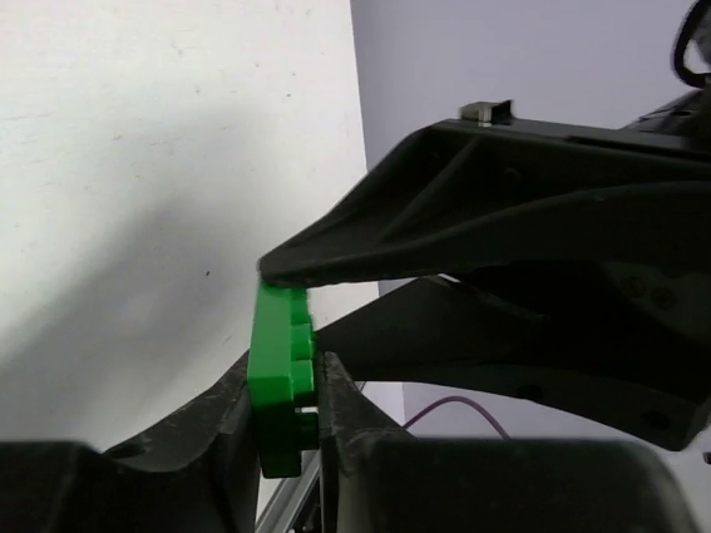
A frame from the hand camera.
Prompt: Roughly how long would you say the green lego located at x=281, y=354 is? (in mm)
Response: roughly 52 millimeters

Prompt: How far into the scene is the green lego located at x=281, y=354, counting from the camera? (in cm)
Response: roughly 12 centimeters

